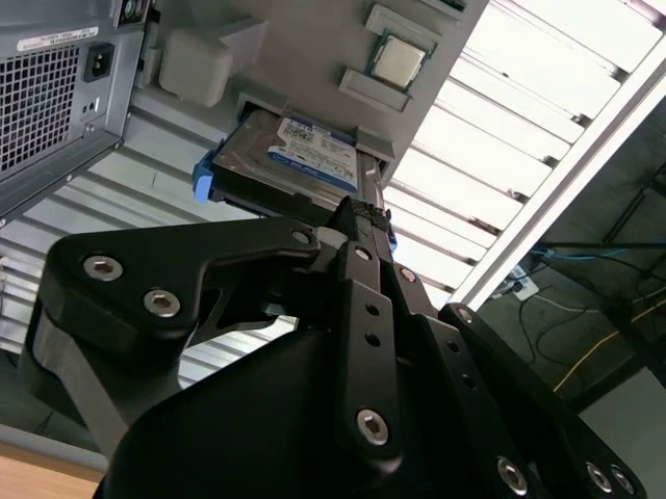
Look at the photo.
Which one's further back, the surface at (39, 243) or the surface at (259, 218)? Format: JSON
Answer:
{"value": "surface at (39, 243)"}
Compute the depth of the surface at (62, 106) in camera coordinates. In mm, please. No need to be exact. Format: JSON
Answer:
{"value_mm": 279}
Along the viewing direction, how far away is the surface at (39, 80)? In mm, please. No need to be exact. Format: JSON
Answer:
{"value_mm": 241}
